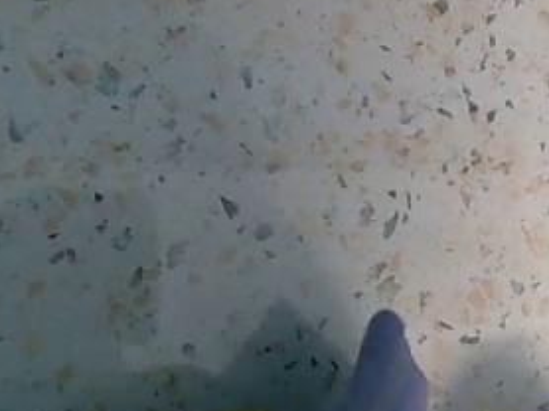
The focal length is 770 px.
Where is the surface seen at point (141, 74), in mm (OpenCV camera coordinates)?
(-19, -19, 115)

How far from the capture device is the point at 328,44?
0.123m

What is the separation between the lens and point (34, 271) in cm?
11.0

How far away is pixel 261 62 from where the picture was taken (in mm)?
120

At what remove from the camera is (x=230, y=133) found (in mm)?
118

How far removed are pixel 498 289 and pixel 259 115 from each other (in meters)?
0.050

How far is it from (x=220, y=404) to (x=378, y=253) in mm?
33

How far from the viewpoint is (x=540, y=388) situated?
0.421 ft

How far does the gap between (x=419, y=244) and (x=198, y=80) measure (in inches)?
1.73

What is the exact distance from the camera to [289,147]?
120 mm

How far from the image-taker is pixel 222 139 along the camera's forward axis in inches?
4.64

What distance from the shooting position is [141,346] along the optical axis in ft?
0.369

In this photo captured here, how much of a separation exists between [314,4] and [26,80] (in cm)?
4.5

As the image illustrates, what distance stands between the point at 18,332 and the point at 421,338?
60 millimetres

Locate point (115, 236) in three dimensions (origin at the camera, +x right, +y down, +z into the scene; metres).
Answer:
(-0.022, 0.004, 0.113)

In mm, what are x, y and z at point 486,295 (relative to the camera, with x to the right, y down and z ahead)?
(36, 15, 127)

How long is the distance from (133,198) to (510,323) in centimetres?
6.5

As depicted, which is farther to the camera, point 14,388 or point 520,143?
point 520,143

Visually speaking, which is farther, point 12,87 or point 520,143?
point 520,143

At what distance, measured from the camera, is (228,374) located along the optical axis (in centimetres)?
11.5
